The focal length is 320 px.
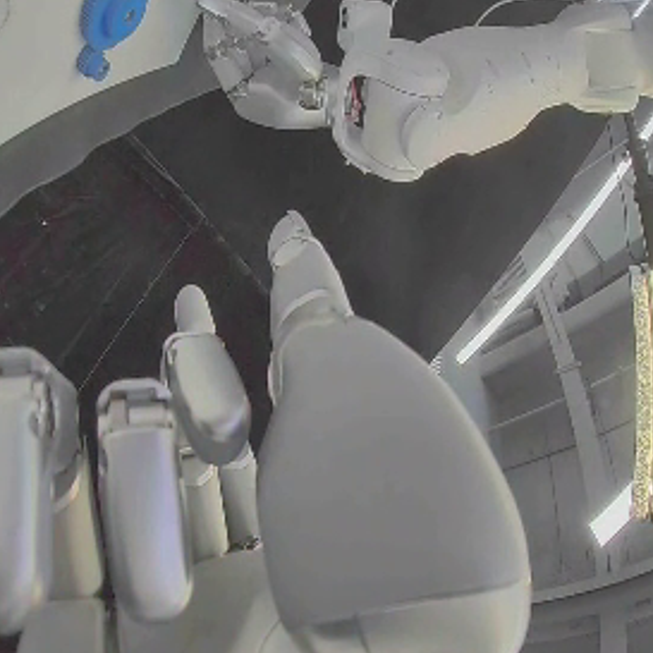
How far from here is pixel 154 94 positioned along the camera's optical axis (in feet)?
1.08

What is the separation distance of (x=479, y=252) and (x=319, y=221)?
26.76 inches

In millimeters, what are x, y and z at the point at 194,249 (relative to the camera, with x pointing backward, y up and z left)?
(-830, 173, 357)

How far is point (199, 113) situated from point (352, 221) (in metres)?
0.57

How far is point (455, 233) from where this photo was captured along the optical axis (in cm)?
119.8

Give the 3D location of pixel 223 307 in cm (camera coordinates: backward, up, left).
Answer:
(-88.4, 4.6, 29.0)

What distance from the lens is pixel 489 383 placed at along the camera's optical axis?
115.54 inches

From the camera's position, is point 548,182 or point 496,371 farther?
point 496,371

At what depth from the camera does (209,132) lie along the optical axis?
2.737ft

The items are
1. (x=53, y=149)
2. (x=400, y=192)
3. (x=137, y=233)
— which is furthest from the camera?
(x=400, y=192)

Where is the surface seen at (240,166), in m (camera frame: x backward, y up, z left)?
(-0.905, 0.389, 0.249)

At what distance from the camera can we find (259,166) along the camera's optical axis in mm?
927

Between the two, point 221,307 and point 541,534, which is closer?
point 221,307

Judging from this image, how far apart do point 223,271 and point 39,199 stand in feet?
1.68

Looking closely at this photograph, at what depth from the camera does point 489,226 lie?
1.21m

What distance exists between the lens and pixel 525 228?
124.5cm

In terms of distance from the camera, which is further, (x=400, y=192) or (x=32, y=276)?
(x=400, y=192)

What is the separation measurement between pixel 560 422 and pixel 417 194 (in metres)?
2.32

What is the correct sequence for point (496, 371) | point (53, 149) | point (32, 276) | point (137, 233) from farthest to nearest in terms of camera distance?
point (496, 371), point (137, 233), point (32, 276), point (53, 149)

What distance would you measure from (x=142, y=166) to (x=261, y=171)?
356 millimetres

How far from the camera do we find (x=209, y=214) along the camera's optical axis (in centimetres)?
91.5

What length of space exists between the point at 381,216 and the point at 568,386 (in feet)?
6.66

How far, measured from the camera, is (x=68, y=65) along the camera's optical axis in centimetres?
16.3
